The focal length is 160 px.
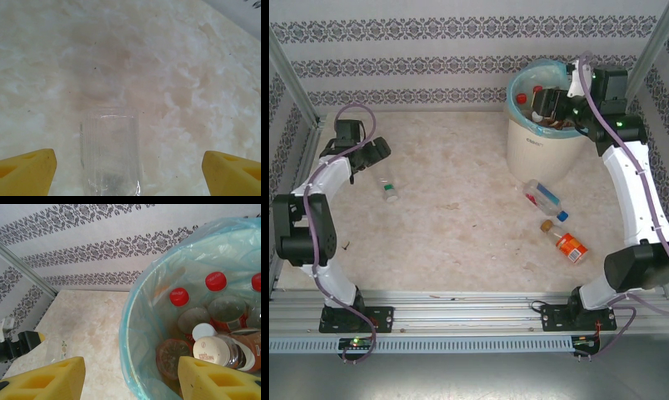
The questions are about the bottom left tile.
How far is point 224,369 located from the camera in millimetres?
73

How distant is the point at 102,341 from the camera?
1.901 ft

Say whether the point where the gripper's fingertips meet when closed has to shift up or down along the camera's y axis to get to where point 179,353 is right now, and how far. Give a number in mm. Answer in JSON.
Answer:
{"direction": "down", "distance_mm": 44}

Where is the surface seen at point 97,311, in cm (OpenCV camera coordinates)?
(-13.8, 3.5, 67.4)

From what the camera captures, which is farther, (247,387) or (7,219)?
(7,219)

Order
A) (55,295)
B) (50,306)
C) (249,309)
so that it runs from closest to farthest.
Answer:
(249,309) < (50,306) < (55,295)

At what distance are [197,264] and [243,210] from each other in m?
0.17

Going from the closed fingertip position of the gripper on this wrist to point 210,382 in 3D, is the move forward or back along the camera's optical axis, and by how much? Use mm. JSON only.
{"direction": "back", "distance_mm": 31}

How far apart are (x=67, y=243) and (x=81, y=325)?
0.32m

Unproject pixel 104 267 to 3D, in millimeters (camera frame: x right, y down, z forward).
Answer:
(-100, -137, 606)

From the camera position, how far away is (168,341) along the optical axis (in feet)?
0.89

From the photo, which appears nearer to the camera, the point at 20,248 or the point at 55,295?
the point at 20,248

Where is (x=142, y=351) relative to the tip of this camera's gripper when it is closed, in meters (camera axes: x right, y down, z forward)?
(0.014, 0.023, 0.105)

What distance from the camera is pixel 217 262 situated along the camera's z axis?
0.825 feet

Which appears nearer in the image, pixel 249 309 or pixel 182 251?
pixel 182 251

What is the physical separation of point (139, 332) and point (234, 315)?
188mm

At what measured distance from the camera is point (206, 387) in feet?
0.20

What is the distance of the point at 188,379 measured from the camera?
3.12 inches

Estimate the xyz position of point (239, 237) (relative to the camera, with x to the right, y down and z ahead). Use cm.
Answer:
(15.1, -9.2, 22.0)

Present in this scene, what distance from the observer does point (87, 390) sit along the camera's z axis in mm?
494

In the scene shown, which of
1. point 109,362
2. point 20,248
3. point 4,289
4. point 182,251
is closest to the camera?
point 182,251

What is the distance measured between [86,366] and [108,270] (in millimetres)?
355

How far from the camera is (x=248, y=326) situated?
275 mm

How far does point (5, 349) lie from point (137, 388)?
43.7cm

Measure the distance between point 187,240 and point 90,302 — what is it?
56.0 cm

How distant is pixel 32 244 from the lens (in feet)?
2.04

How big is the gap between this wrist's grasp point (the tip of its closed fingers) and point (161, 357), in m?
0.18
